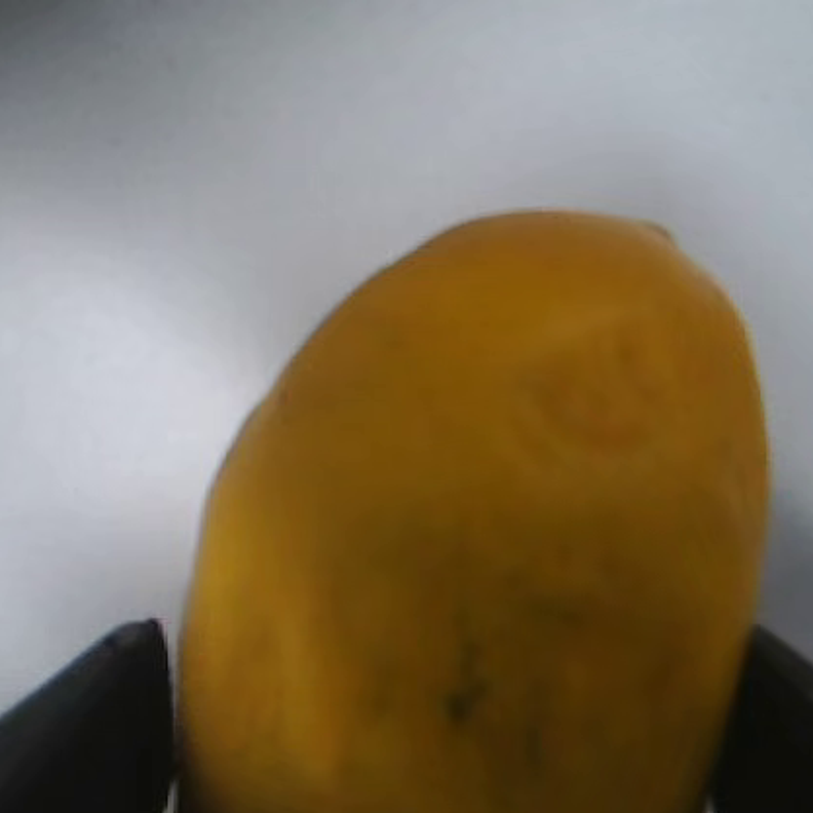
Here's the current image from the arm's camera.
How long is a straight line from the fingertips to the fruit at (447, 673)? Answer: Roughly 4.1 centimeters.
